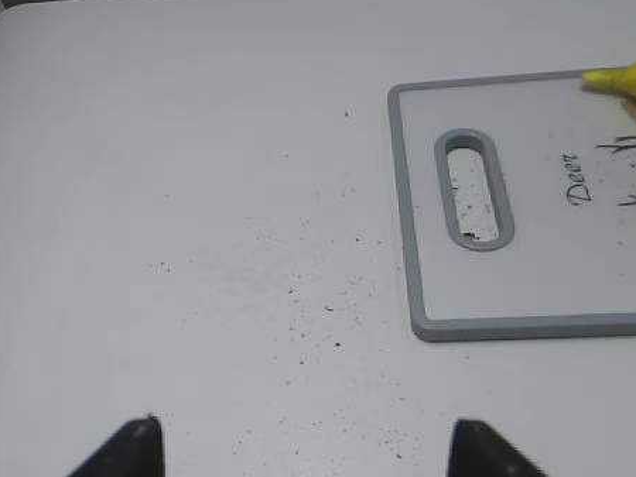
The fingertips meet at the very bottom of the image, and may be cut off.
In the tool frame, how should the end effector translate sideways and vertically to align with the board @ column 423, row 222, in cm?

7.8 centimetres right / 4.2 centimetres down

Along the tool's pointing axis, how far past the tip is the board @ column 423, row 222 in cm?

32.2 centimetres

